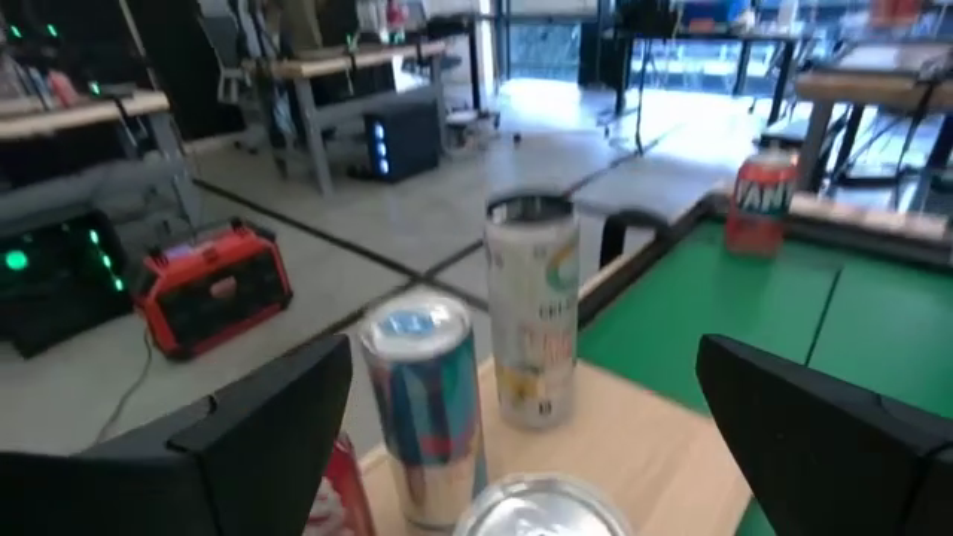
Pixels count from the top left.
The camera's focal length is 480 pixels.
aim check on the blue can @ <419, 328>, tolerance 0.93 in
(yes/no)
No
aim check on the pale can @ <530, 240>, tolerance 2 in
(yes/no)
Yes
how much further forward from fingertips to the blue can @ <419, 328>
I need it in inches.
3.8
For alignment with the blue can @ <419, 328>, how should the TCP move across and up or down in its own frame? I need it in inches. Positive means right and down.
[-1.5, 1.6]
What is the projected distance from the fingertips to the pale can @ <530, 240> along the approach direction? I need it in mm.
159
